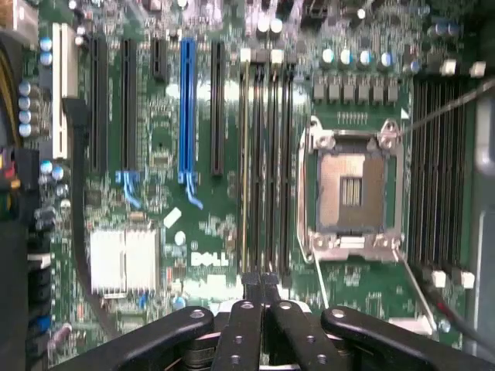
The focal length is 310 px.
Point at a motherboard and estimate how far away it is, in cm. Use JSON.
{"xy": [253, 143], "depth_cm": 21.2}
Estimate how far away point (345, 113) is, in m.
0.216
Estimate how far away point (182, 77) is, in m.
0.203
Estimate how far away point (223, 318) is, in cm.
10.6
